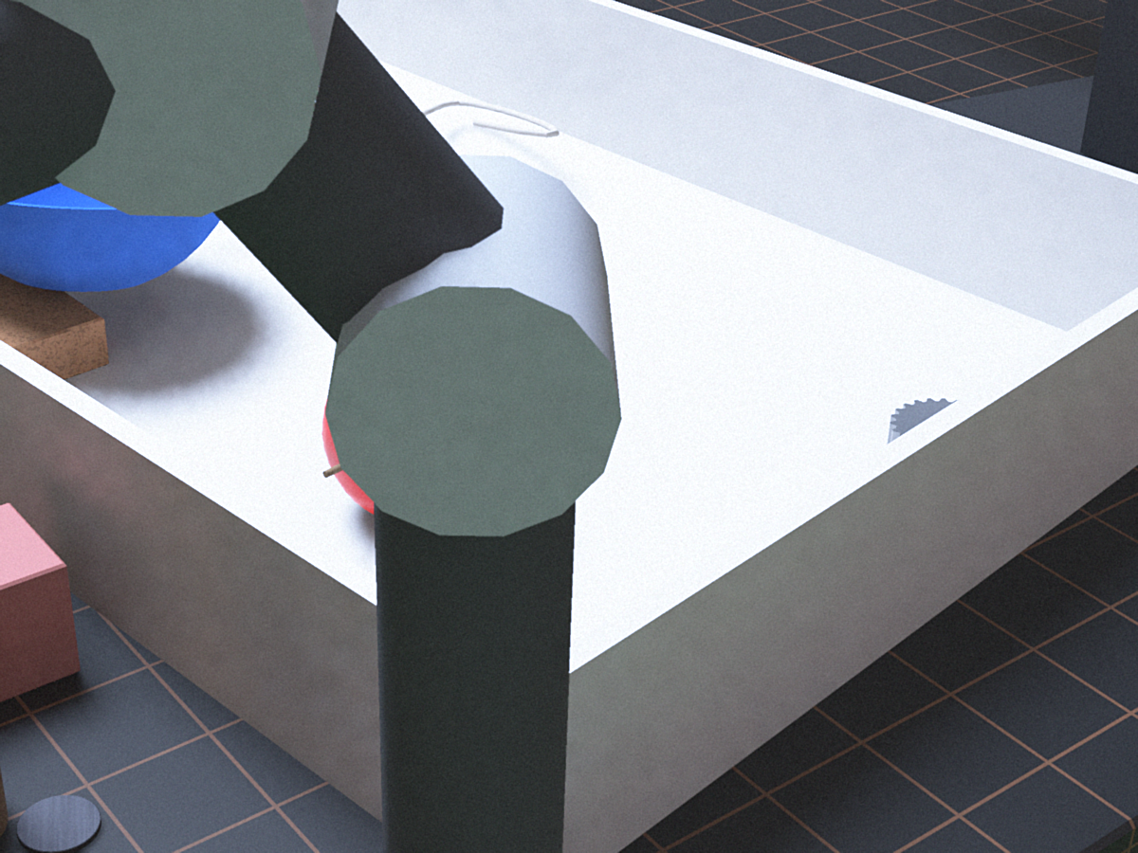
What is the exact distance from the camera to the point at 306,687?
0.528 m

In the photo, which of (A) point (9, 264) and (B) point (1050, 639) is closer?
(B) point (1050, 639)

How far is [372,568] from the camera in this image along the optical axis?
624 mm

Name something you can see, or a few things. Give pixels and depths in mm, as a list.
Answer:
- coin (59, 825): 519 mm

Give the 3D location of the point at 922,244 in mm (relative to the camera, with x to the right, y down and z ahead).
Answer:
(152, -79, 817)

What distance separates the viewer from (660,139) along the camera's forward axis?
0.903 m

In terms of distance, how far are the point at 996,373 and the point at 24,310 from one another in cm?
37.9

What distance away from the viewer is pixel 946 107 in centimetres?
97.4

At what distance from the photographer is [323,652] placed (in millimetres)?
515

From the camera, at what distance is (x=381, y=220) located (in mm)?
330

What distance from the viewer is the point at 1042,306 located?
0.786m

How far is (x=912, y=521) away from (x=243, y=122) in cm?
32.0

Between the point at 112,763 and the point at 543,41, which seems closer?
the point at 112,763

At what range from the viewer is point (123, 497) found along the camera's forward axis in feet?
1.848

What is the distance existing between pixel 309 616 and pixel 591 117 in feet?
1.544

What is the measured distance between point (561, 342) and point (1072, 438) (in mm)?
357

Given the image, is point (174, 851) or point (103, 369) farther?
point (103, 369)

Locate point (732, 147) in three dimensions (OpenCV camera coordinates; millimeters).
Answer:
(75, -129, 873)
